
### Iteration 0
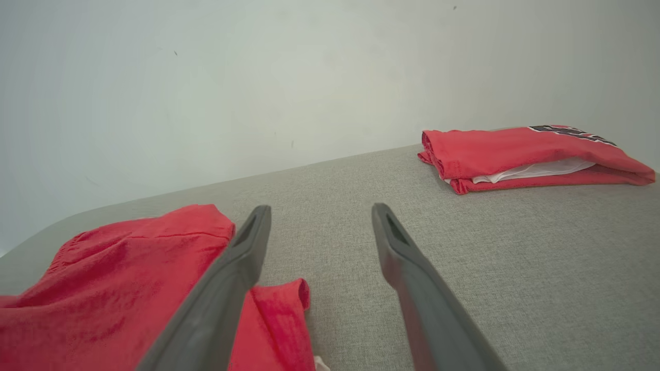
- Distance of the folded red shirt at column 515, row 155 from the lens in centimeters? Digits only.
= 27
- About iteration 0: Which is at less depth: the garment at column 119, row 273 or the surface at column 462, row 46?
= garment at column 119, row 273

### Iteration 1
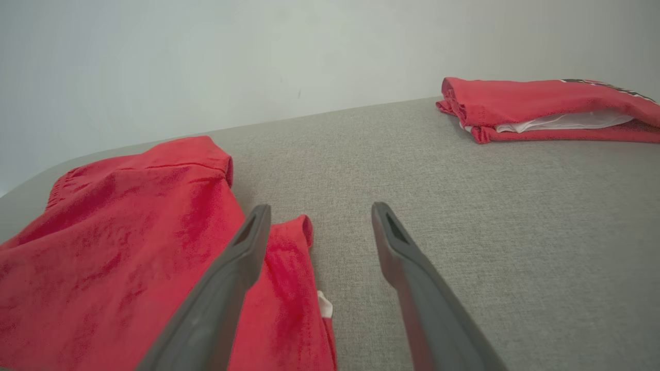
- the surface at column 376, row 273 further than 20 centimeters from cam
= no
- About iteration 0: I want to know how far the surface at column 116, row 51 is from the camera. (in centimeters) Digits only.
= 53
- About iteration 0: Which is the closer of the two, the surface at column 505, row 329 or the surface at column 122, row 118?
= surface at column 505, row 329
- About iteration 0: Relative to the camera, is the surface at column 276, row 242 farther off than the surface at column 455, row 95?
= no
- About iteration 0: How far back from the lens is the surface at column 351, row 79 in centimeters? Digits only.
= 55
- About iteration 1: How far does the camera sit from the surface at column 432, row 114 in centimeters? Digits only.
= 34
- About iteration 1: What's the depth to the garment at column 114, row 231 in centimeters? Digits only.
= 18
